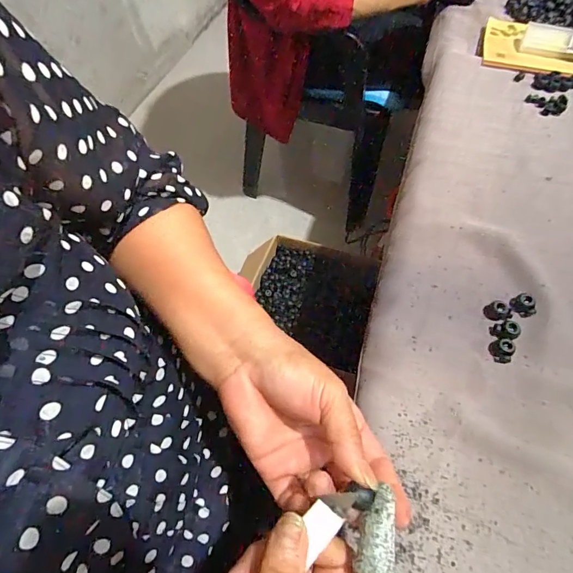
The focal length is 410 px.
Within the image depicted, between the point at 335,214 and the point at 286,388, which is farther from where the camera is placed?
the point at 335,214

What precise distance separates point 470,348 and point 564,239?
16.2cm

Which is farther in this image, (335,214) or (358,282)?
(335,214)

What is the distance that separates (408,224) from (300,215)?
2.423 ft

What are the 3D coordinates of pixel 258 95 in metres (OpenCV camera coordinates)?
(-0.059, -0.403, 0.868)

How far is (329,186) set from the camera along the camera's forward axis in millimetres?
1035

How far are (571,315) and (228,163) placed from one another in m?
1.441

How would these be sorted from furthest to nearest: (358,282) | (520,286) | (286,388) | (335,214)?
(335,214)
(358,282)
(520,286)
(286,388)

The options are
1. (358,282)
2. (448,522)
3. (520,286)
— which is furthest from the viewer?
(358,282)

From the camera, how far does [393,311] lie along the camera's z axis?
0.362m

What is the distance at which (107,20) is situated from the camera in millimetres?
1181

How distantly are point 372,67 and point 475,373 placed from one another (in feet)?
2.353

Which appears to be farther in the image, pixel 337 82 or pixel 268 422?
pixel 337 82

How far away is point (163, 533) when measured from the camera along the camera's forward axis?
0.276m

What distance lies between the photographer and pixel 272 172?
1087 mm

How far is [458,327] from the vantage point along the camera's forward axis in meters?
0.353

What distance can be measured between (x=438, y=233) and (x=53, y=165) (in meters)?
0.325

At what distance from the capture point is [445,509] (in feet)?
0.931

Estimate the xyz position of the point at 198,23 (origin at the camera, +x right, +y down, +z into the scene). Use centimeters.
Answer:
(-34.5, -103.3, 161.7)

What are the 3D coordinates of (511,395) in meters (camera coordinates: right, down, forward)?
(0.175, 0.085, 0.321)

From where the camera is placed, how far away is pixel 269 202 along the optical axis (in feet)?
3.773

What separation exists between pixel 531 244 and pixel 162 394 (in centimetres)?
35.7

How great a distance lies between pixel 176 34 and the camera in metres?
1.470
